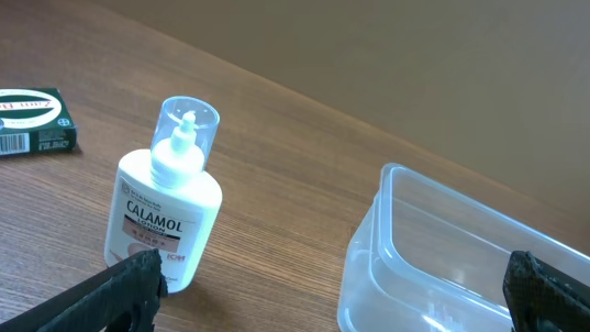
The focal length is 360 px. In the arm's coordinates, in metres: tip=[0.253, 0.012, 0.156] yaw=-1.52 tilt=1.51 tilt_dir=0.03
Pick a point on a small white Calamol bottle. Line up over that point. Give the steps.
Small white Calamol bottle: at (167, 196)
Spot straight below the gripper: below the picture
Offset right in the picture ≈ -0.064 m
Offset up in the picture ≈ 0.087 m
Picture right, in the arm's axes = (cos(yaw), sin(yaw)) = (cos(-1.52), sin(-1.52)) = (0.051, -0.999)
Picture up, in the arm's axes = (-sin(yaw), cos(yaw)) = (0.999, 0.051)
Move = offset right · picture right + offset up · picture up = -0.064 · (0.051, -0.999) + 0.087 · (0.999, 0.051) = (0.084, 0.068) m
Target = tip + move = (0.253, 0.012) + (0.084, 0.068) = (0.337, 0.080) m
Length of the move = √(0.084² + 0.068²) = 0.108 m
Lined up already (within 0.02 m)? 0.108 ≥ 0.02, so no
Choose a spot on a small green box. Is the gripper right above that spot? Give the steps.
Small green box: at (29, 124)
Spot straight below the gripper: below the picture
Offset right in the picture ≈ -0.197 m
Offset up in the picture ≈ 0.179 m
Picture right, in the arm's axes = (cos(yaw), sin(yaw)) = (cos(-1.52), sin(-1.52)) = (0.051, -0.999)
Picture up, in the arm's axes = (-sin(yaw), cos(yaw)) = (0.999, 0.051)
Move = offset right · picture right + offset up · picture up = -0.197 · (0.051, -0.999) + 0.179 · (0.999, 0.051) = (0.169, 0.206) m
Target = tip + move = (0.253, 0.012) + (0.169, 0.206) = (0.422, 0.218) m
Length of the move = √(0.169² + 0.206²) = 0.266 m
Lined up (within 0.02 m)? 0.266 ≥ 0.02, so no
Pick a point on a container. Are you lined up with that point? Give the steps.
Container: at (434, 242)
Spot straight below the gripper: below the picture
Offset right in the picture ≈ 0.173 m
Offset up in the picture ≈ 0.201 m
Picture right, in the arm's axes = (cos(yaw), sin(yaw)) = (cos(-1.52), sin(-1.52)) = (0.051, -0.999)
Picture up, in the arm's axes = (-sin(yaw), cos(yaw)) = (0.999, 0.051)
Move = offset right · picture right + offset up · picture up = 0.173 · (0.051, -0.999) + 0.201 · (0.999, 0.051) = (0.210, -0.163) m
Target = tip + move = (0.253, 0.012) + (0.210, -0.163) = (0.463, -0.151) m
Length of the move = √(0.210² + (-0.163)²) = 0.266 m
Lined up (within 0.02 m)? 0.266 ≥ 0.02, so no
